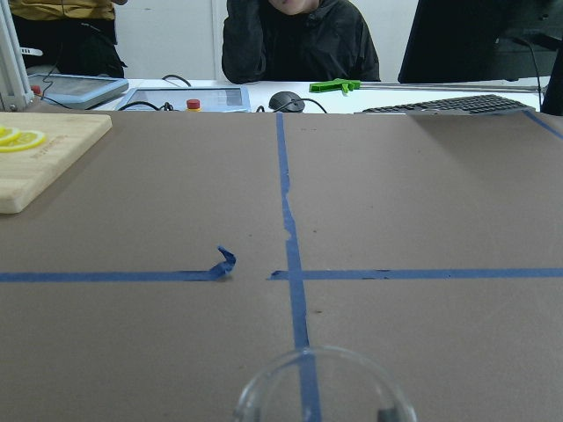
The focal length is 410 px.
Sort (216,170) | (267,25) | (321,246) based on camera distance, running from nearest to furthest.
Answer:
(321,246) → (216,170) → (267,25)

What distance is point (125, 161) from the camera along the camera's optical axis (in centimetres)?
46.4

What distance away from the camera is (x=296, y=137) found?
21.67 inches

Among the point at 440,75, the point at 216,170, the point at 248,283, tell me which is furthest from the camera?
the point at 440,75

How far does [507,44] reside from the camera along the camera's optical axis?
0.71 m

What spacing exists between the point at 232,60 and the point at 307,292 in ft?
3.50

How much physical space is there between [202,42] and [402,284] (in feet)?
7.71

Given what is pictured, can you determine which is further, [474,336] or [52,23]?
[52,23]

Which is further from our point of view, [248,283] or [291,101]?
[291,101]

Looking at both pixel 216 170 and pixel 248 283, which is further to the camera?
pixel 216 170

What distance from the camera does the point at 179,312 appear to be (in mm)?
261

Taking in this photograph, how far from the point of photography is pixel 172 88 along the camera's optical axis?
103.6cm

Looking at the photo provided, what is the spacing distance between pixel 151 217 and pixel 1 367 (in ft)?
0.54

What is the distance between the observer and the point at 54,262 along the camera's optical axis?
0.988 ft

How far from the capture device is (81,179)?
1.379ft

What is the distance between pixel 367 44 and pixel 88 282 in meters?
1.36

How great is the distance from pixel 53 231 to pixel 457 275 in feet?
1.06

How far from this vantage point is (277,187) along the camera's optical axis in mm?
419

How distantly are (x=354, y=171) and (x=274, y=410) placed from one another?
305 millimetres

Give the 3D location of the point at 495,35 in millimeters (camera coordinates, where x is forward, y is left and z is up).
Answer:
(694, -365, 298)

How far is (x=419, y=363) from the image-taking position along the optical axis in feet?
0.76

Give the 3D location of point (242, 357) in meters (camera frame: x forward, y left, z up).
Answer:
(0.231, 0.023, -0.084)

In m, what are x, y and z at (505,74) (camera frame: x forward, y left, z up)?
(0.754, -0.414, 0.252)
